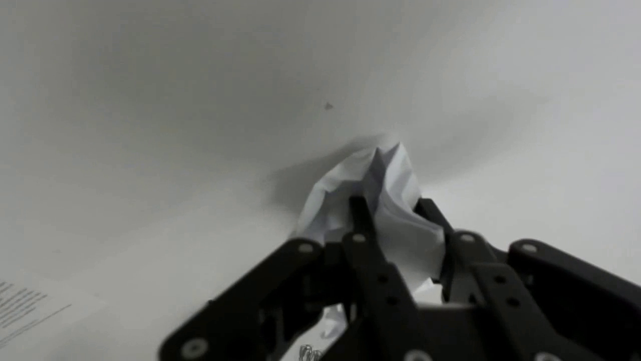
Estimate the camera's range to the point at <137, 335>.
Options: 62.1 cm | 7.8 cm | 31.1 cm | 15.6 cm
31.1 cm
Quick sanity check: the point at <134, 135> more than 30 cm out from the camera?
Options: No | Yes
No
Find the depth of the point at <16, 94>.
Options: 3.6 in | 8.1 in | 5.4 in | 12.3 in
5.4 in
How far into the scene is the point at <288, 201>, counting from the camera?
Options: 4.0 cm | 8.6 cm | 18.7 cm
18.7 cm
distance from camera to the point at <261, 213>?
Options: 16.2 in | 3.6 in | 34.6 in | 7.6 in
7.6 in
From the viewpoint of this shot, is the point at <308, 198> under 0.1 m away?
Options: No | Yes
No
